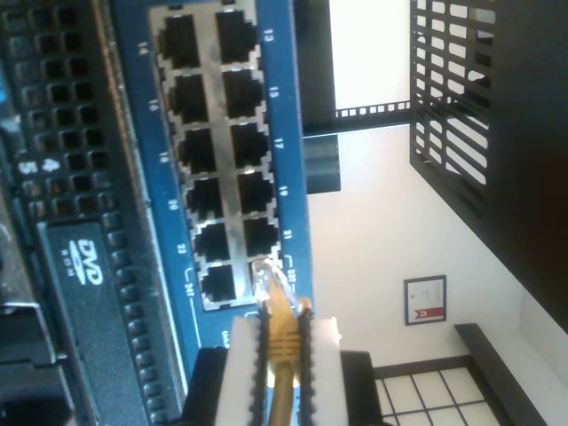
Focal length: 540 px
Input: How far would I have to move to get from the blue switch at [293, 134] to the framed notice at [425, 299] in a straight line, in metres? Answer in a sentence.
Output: It comes to 4.054 m.
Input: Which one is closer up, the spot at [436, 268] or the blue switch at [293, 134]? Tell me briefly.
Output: Going with the blue switch at [293, 134].
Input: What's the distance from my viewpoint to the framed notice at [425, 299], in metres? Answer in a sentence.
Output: That's 4.020 m.
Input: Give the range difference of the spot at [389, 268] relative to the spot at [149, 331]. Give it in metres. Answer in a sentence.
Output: The gap is 3.448 m.
